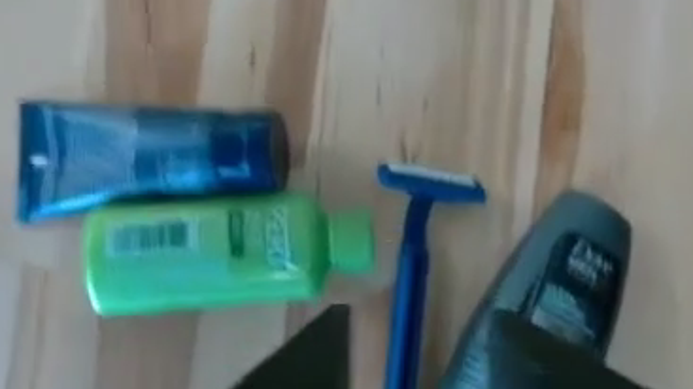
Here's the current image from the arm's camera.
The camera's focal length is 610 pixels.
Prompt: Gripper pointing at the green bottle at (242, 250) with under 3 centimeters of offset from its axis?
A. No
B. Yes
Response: A

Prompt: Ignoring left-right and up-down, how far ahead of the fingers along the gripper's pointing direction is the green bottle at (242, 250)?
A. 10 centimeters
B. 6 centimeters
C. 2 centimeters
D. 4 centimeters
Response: A

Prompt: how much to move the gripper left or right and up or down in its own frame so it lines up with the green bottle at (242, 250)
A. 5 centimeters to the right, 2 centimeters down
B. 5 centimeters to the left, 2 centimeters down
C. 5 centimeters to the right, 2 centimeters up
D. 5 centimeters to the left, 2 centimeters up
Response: B

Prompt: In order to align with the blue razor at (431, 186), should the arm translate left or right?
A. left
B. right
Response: B

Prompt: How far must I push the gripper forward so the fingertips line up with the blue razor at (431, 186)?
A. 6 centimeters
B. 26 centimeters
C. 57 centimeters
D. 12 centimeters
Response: D

